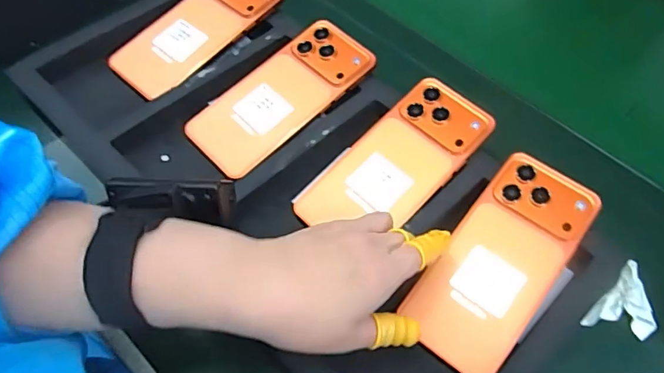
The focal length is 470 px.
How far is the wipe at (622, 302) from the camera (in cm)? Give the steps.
Edges: (634, 261), (583, 326)
Actual size ≈ 6.1 cm
Size in the image = √((634 − 583)² + (326 − 261)²) = 83 px
Depth = focal length × actual size ÷ size in the image = 470 × 6.1 ÷ 83 = 34.5 cm
